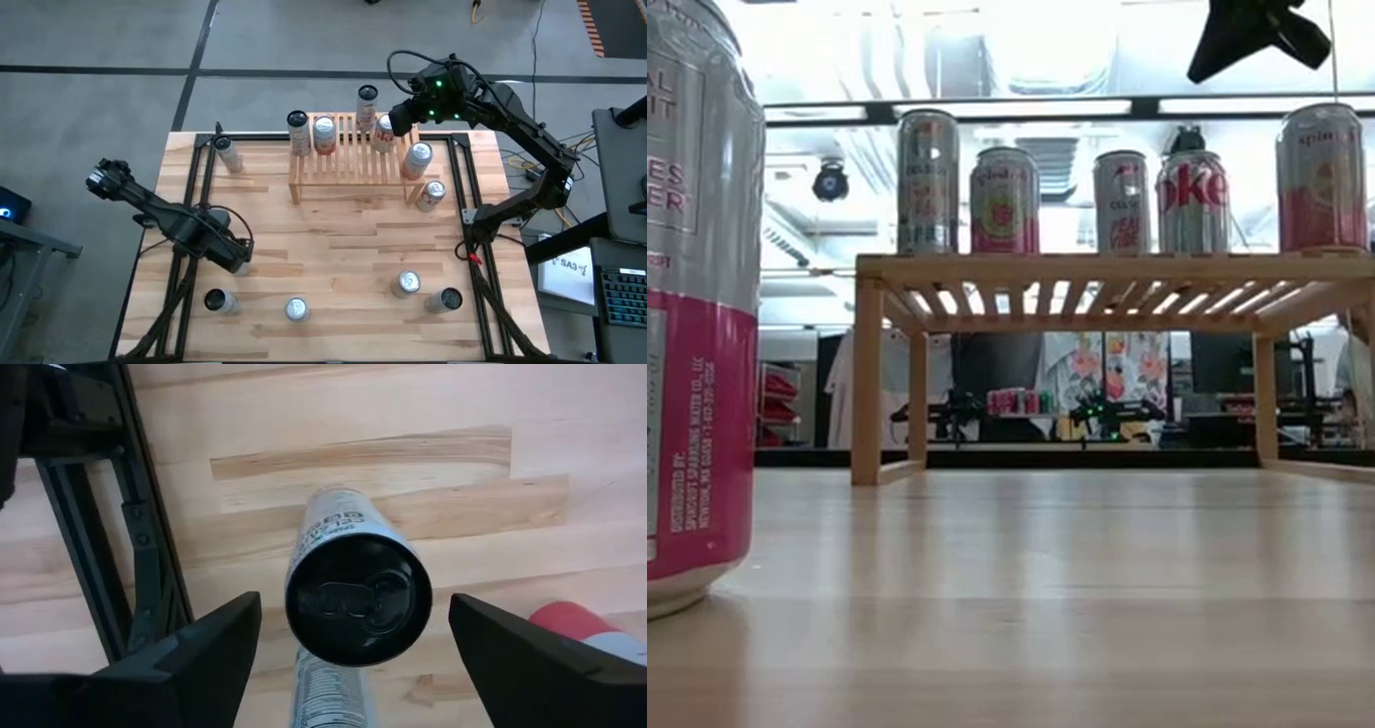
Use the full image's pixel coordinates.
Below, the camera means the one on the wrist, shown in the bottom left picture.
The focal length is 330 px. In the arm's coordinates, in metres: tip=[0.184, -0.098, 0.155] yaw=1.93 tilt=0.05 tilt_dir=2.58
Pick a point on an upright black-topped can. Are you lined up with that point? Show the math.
Upright black-topped can: at (359, 598)
Where the gripper would land: (353, 594)
Error right in the picture ≈ 0.002 m
Error up in the picture ≈ -0.003 m
Picture right, in the arm's axes = (cos(yaw), sin(yaw)) = (cos(1.93), sin(1.93)) = (-0.352, 0.936)
Picture up, in the arm's axes = (-sin(yaw), cos(yaw)) = (-0.936, -0.352)
Move = error right · picture right + error up · picture up = 0.002 · (-0.352, 0.936) + (-0.003) · (-0.936, -0.352) = (0.002, 0.003) m
New position = tip + move = (0.184, -0.098) + (0.002, 0.003) = (0.186, -0.095) m
Length of the move = √(0.002² + 0.003²) = 0.004 m
Lined up (within 0.02 m)? 0.004 < 0.02, so yes
